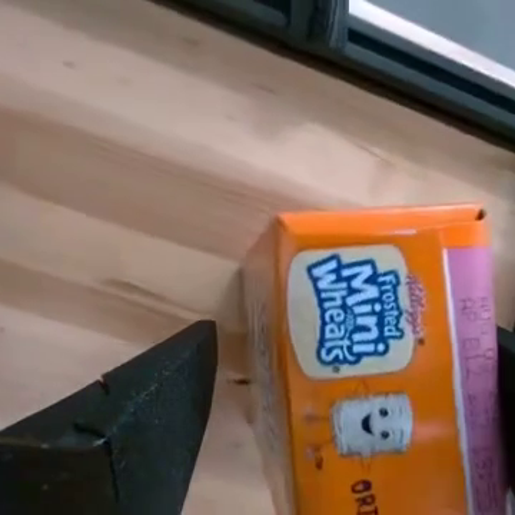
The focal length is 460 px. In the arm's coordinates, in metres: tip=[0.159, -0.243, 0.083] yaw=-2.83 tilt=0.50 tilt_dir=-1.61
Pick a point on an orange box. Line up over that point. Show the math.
Orange box: at (369, 279)
Where the gripper would land: (342, 336)
Offset right in the image ≈ -0.005 m (as if seen from straight overhead; perspective puts the point's pixel right of the landing spot)
Offset up in the image ≈ 0.011 m
Image right, in the arm's axes = (cos(yaw), sin(yaw)) = (cos(-2.83), sin(-2.83)) = (-0.952, -0.307)
Image up, in the arm's axes = (-sin(yaw), cos(yaw)) = (0.307, -0.952)
Move = offset right × image right + offset up × image up = -0.005 × (-0.952, -0.307) + 0.011 × (0.307, -0.952) = (0.008, -0.009) m
Target = tip + move = (0.159, -0.243) + (0.008, -0.009) = (0.167, -0.252) m
Distance to move = √(0.008² + (-0.009)²) = 0.012 m
Lined up before the move (within 0.02 m)? 0.012 < 0.02, so yes
